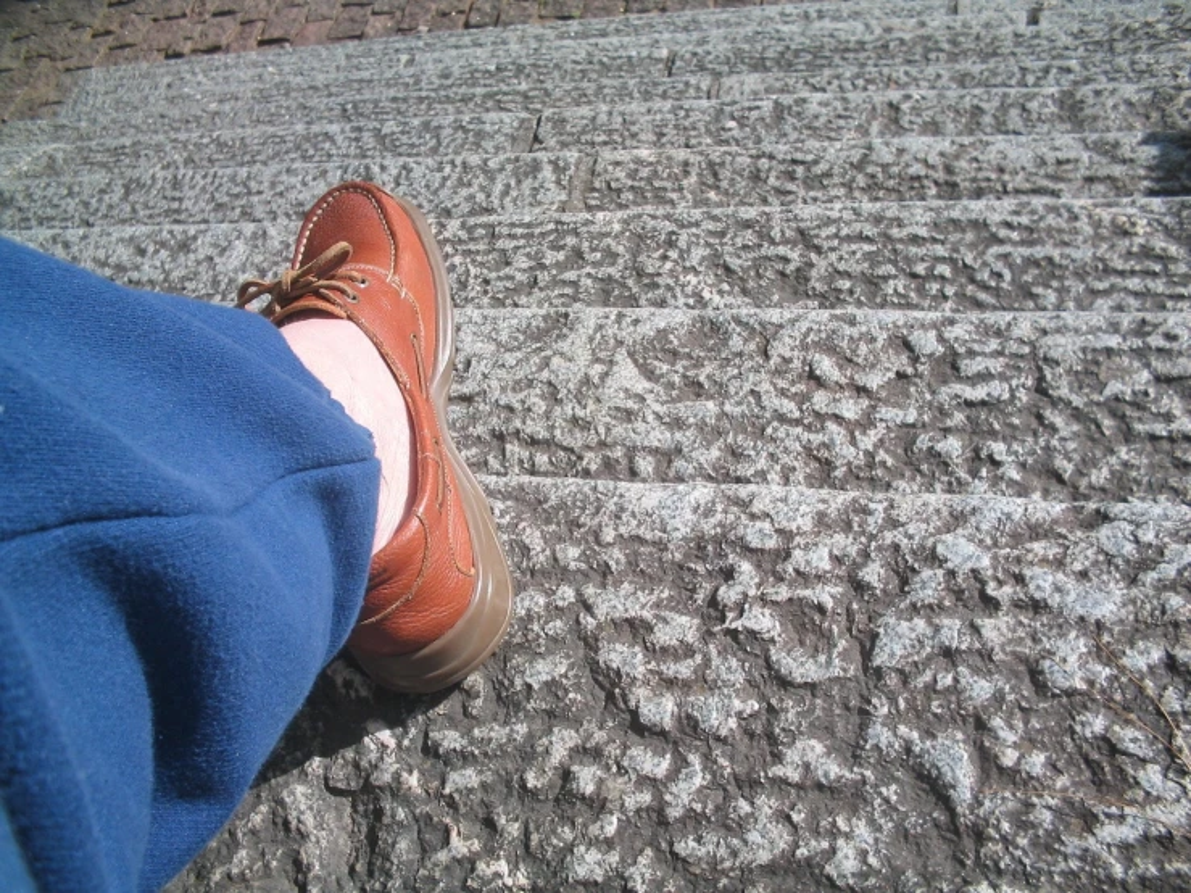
Operator: The shoe sole — real length?
a. 129 mm
b. 37 mm
c. 69 mm
d. 241 mm
Robot: d.
Operator: What's the real length of the brown leather shoe, longest dimension?
a. 135 mm
b. 273 mm
c. 552 mm
Robot: b.
Operator: How far does the camera sit from the shoe lace knot?
a. 741 mm
b. 482 mm
Robot: a.
